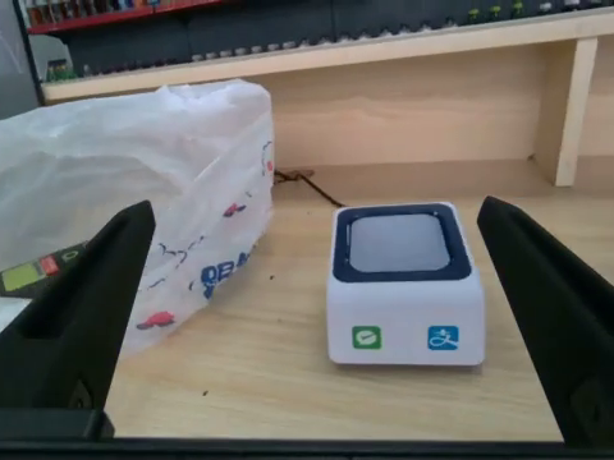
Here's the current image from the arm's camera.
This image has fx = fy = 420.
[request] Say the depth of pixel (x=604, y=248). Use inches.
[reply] Approximately 14.6 inches
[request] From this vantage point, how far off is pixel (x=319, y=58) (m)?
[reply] Approximately 0.497 meters
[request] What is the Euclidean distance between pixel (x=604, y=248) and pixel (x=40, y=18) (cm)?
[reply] Approximately 222.4 centimeters
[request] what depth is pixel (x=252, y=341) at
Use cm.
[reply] Approximately 31.5 centimeters
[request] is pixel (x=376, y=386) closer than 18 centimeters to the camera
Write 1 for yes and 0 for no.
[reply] 0
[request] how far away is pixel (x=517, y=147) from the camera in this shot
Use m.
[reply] Approximately 0.575 meters
